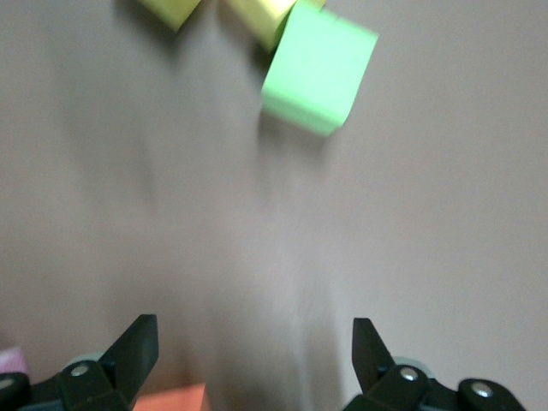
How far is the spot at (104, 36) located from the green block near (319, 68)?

That's roughly 17.4 centimetres.

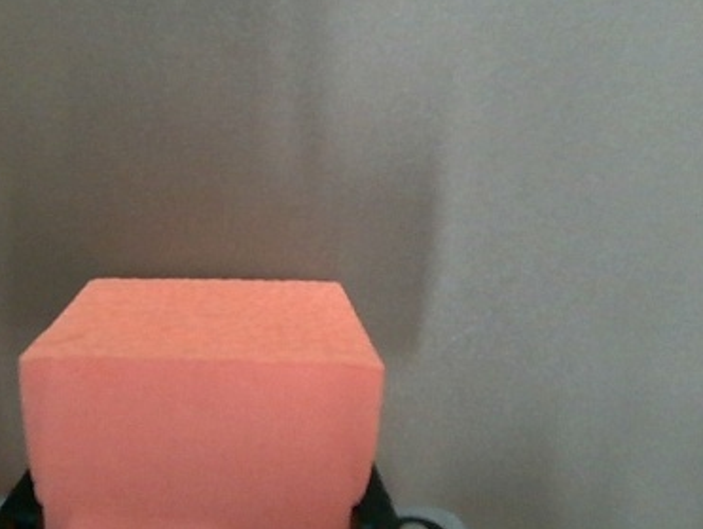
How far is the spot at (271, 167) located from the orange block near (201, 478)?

That's roughly 7.7 centimetres.

